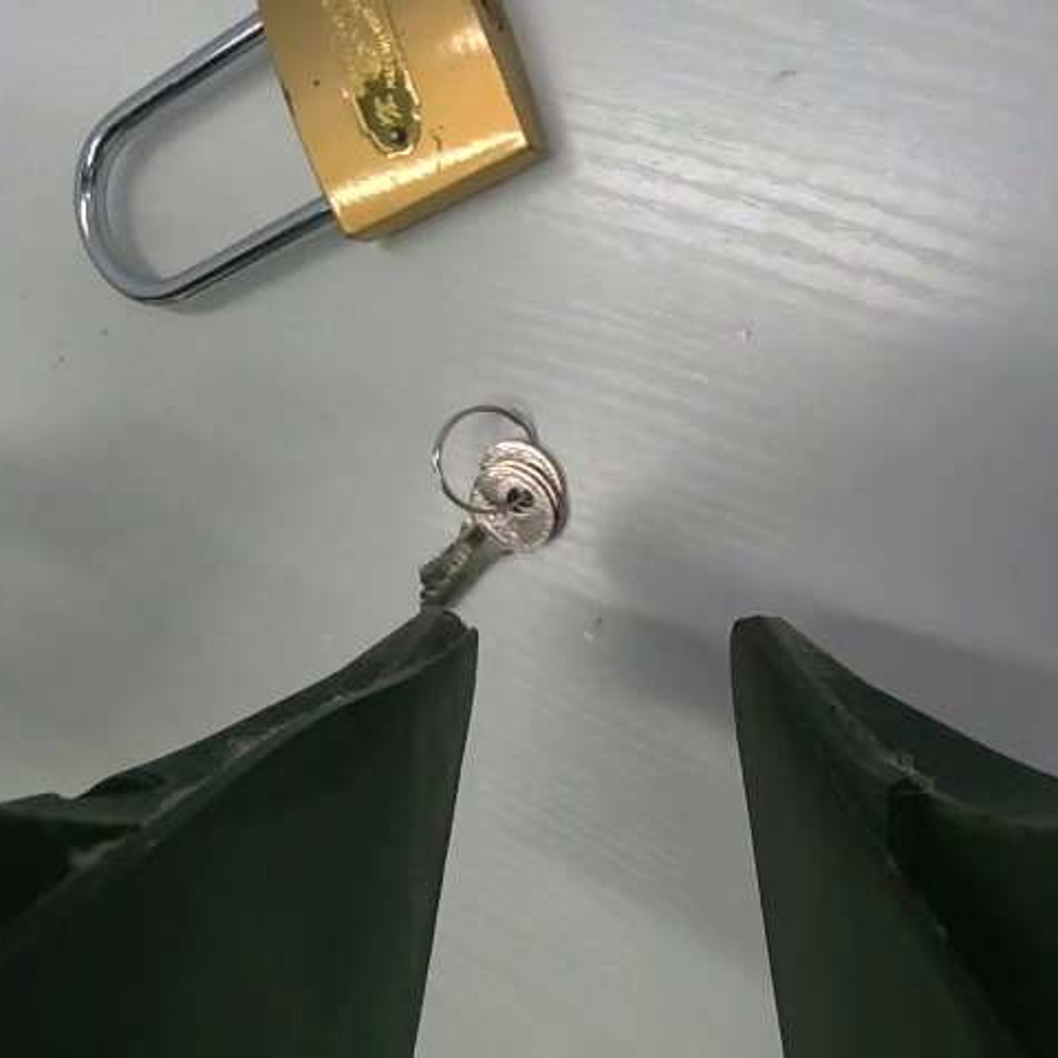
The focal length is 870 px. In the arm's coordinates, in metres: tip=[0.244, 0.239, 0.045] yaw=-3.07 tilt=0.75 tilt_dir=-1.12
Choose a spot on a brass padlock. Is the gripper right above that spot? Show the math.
Brass padlock: at (411, 104)
Spot straight below the gripper: (657, 582)
Offset right in the image ~ -0.046 m
Offset up in the image ~ 0.095 m
Image right, in the arm's axes = (cos(yaw), sin(yaw)) = (cos(-3.07), sin(-3.07)) = (-0.997, -0.072)
Image up, in the arm's axes = (-sin(yaw), cos(yaw)) = (0.072, -0.997)
Move = offset right * image right + offset up * image up = -0.046 * (-0.997, -0.072) + 0.095 * (0.072, -0.997) = (0.053, -0.091) m
Target = tip + move = (0.244, 0.239) + (0.053, -0.091) = (0.297, 0.148) m
Length of the move = sqrt(0.053**2 + (-0.091)**2) = 0.105 m
Lined up (within 0.02 m)? 0.105 >= 0.02, so no
